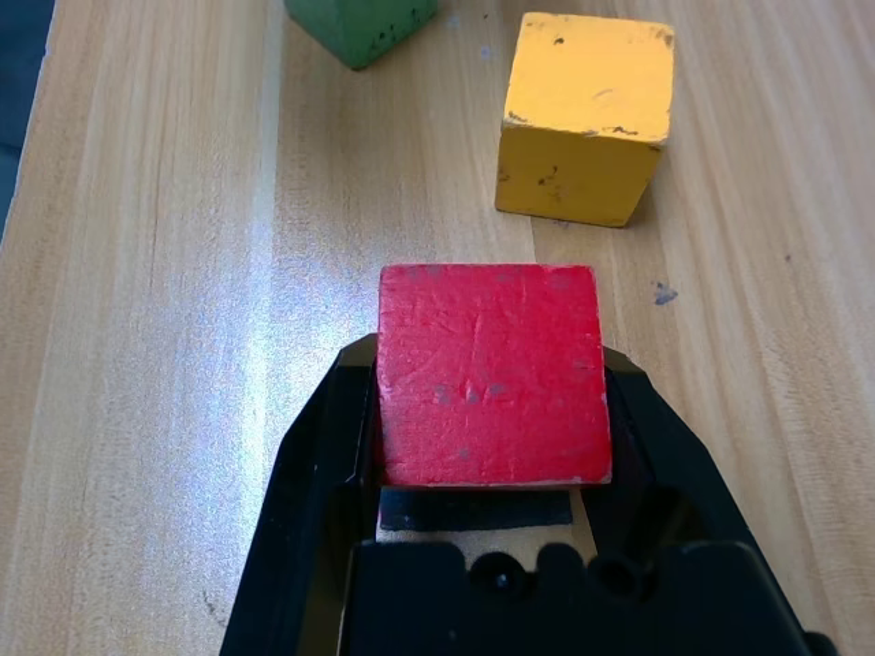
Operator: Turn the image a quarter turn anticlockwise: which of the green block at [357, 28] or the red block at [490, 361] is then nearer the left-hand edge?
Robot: the green block
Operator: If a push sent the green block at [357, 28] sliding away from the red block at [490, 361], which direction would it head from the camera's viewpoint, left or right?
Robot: left
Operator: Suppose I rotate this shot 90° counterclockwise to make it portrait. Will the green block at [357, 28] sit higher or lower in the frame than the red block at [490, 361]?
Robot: lower
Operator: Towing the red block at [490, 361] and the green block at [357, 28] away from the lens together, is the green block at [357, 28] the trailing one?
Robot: no
